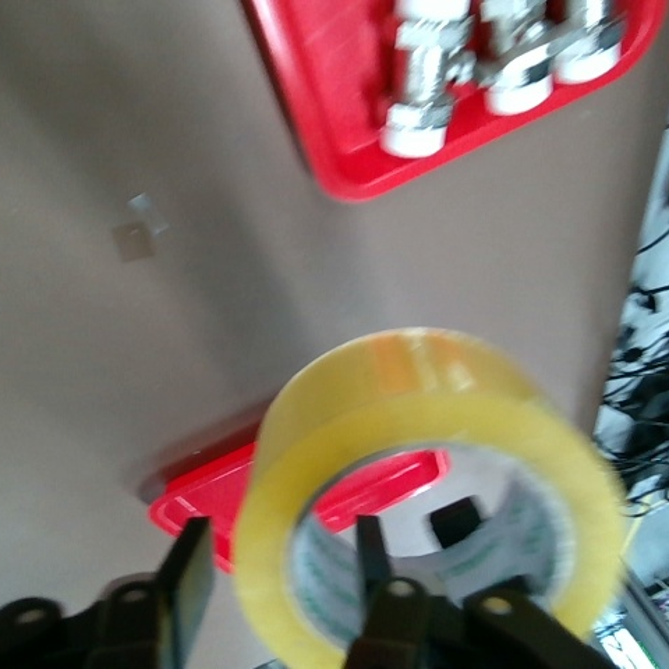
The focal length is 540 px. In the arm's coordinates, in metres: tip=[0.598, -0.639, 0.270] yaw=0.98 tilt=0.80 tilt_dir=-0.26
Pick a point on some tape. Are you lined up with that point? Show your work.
Tape: pixel (425, 378)
Going straight down, the gripper lands at: (280, 534)
Error right in the picture ≈ 0.050 m
Error up in the picture ≈ 0.041 m
Picture right, in the arm's axes = (cos(yaw), sin(yaw)) = (cos(0.98), sin(0.98)) = (0.557, 0.830)
Picture up, in the arm's axes = (-sin(yaw), cos(yaw)) = (-0.830, 0.557)
Move = error right · picture right + error up · picture up = 0.050 · (0.557, 0.830) + 0.041 · (-0.830, 0.557) = (-0.006, 0.064) m
Goal = tip + move = (0.598, -0.639) + (-0.006, 0.064) = (0.592, -0.575) m
Distance to move = √((-0.006)² + 0.064²) = 0.064 m
Lined up (within 0.02 m)? 0.064 ≥ 0.02, so no
